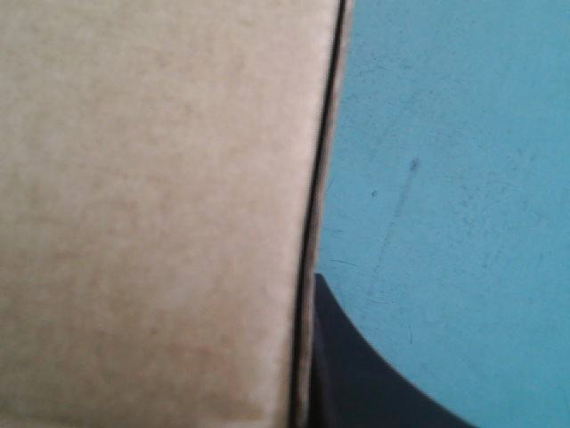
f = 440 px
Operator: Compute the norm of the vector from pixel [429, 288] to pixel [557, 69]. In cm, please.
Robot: 19.6 cm.
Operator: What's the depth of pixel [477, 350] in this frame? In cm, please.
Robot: 30.6 cm.
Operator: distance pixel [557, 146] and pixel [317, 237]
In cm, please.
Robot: 19.3 cm.
